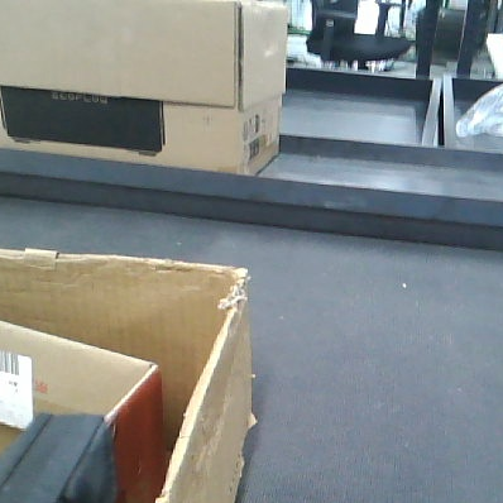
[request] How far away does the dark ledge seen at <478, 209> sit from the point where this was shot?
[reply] About 32.1 inches
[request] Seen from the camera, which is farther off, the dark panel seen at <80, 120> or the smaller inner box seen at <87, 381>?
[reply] The dark panel
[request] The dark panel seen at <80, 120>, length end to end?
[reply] About 9.2 inches
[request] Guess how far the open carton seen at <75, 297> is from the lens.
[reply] About 17.5 inches
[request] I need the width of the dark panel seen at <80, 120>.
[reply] About 2.9 inches
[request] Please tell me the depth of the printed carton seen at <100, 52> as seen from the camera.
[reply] About 31.9 inches
